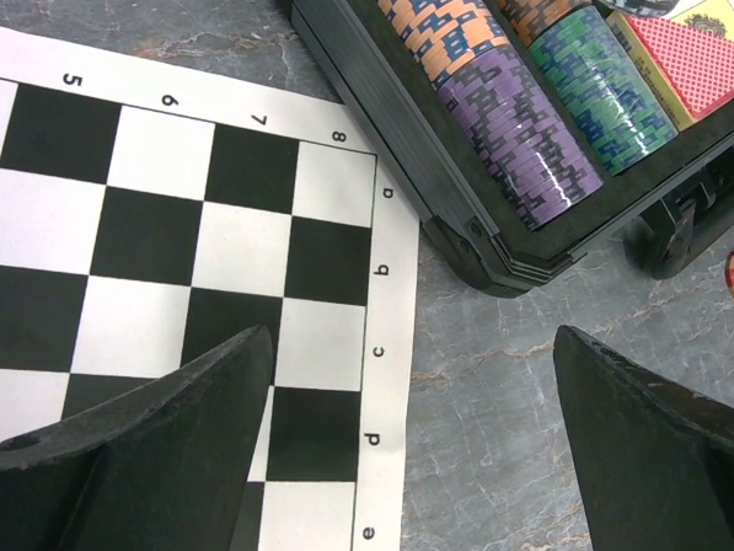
Straight-line distance, the surface at (443, 273) to the surface at (139, 110): 0.15 meters.
Comparing the surface at (443, 273) and the surface at (135, 434), the more distant object is the surface at (443, 273).
The surface at (196, 198) appears at a camera distance of 0.23 meters.
